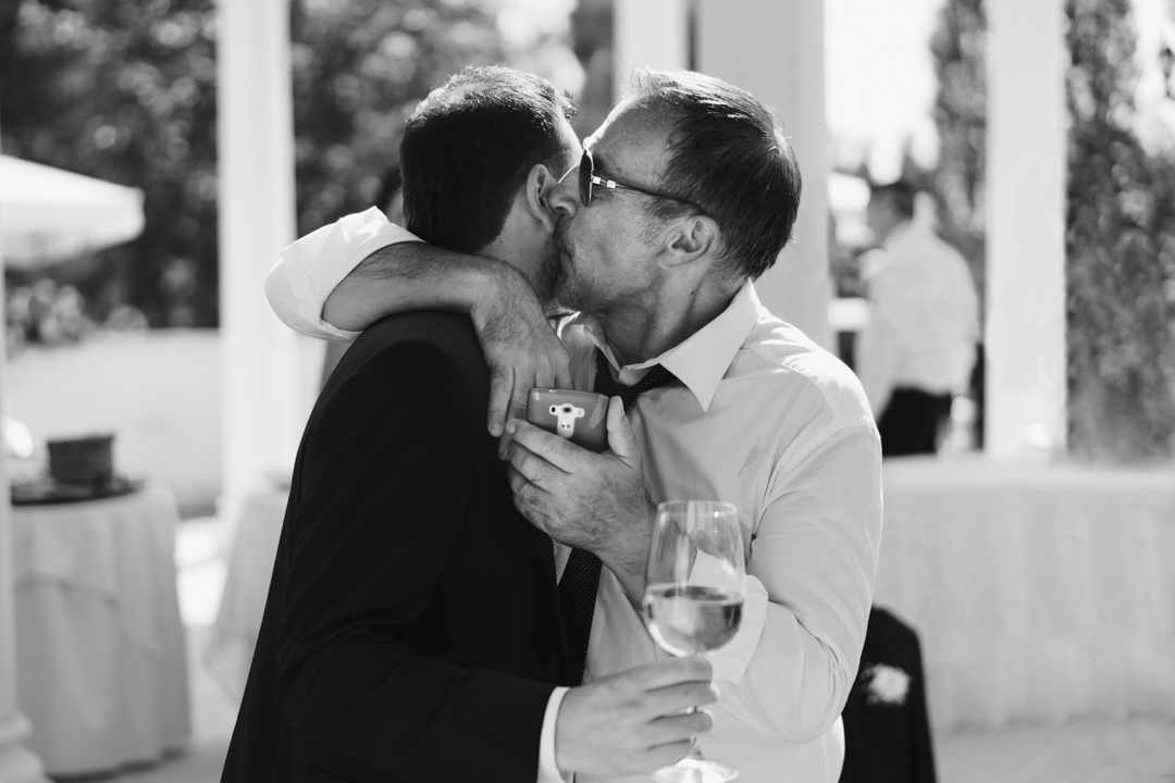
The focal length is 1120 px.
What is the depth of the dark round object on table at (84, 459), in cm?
518.4
